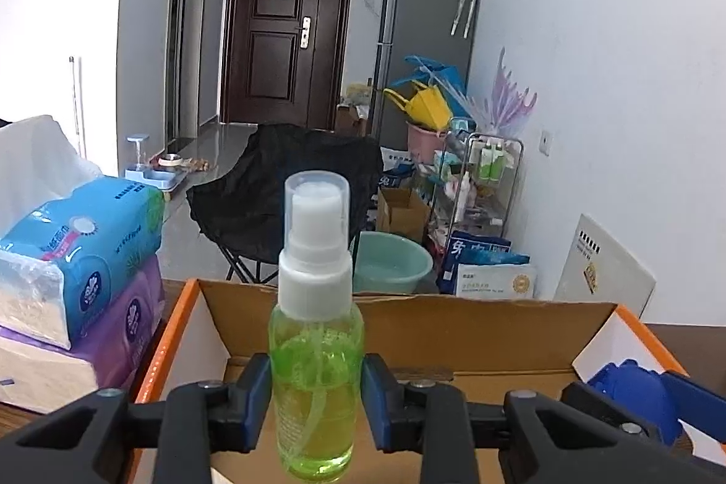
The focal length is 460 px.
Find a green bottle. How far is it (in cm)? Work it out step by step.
Pixel: (315, 324)
Edge pixels: (269, 327), (363, 327)
Size in the image = 363 − 269 = 94 px
Real size ≈ 2.8 cm
Depth = focal length × real size / size in the image = 460 × 2.8 / 94 = 13.7 cm
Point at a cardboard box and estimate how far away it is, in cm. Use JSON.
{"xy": [490, 349], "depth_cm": 32.7}
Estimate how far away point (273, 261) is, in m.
1.317
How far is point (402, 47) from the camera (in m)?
2.558
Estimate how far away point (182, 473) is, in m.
0.066
